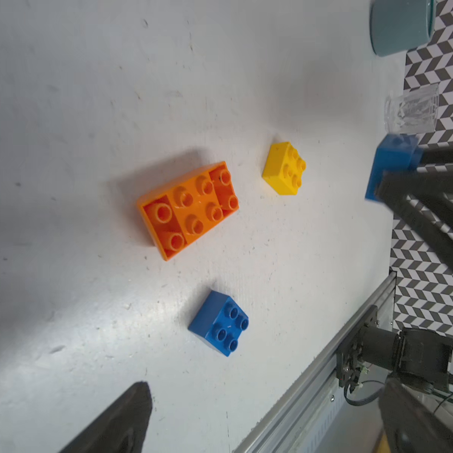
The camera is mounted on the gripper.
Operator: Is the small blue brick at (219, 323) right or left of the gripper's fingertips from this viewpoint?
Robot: left
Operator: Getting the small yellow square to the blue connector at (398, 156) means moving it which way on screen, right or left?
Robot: right
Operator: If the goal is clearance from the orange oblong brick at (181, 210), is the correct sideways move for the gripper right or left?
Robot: right
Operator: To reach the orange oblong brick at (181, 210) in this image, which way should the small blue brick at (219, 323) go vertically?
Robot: up
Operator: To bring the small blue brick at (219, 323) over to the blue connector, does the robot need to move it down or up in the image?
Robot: up
